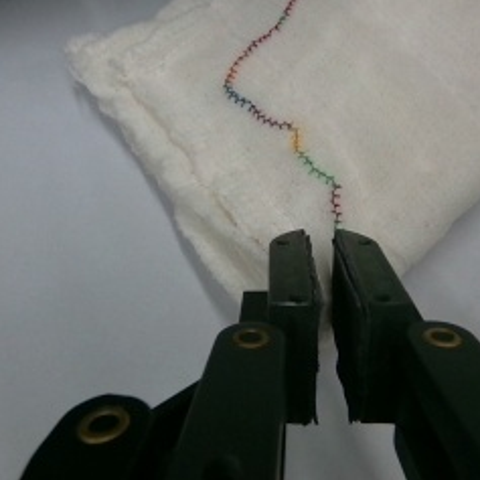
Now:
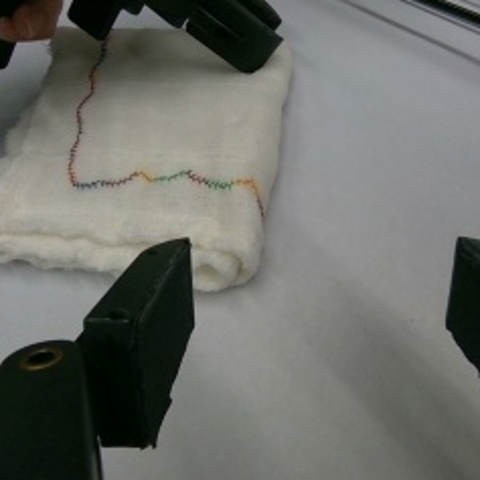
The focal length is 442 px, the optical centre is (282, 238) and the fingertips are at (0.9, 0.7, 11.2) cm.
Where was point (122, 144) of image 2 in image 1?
[304, 78]
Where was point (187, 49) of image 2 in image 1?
out of view
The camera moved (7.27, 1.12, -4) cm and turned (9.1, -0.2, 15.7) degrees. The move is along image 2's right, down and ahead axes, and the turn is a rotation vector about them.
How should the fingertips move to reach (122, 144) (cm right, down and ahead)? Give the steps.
Match in image 1: (304, 78)
Lens distortion: small
Without the rotation = (304, 78) rotated by (-9.1, 0.2, -15.7) degrees = (272, 153)
Disparity in x = 272 - 122 = 150 px
Pixels from centre = 272 - 282 = -10 px
Depth = (focal length · move right - pixels from centre · move ahead) / disparity = (442 · 7.27 - (-10) · (-4)) / 150 = (3213.34 - 40) / 150 = 3173.34 / 150 = 21.2 cm
Right of the camera = (x - centre x) · depth / focal length = (122 - 282) · 21.2 / 442 = -7.7 cm
Down from the camera = (y - centre y) · depth / focal length = (144 - 238) · 21.2 / 442 = -4.5 cm
Offset = (right, down, depth) - fingertips = (-7.7, -4.5, 21.2) - (0.9, 0.7, 11.2) = (-8.6, -5.2, 10.0) cm
Is that point where the fingertips would close? no
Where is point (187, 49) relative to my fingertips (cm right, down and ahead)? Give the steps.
Match in image 1: out of view, so can't triangulate
Estimated depth ≈ 22.7 cm
Right of the camera = (x - centre x) · depth / focal length = (187 - 282) · 22.7 / 442 = -4.9 cm
Down from the camera = (y - centre y) · depth / focal length = (49 - 238) · 22.7 / 442 = -9.7 cm
Offset = (right, down, depth) - fingertips = (-4.9, -9.7, 22.7) - (0.9, 0.7, 11.2) = (-5.8, -10.4, 11.5) cm
Is that point where the fingertips would close? no
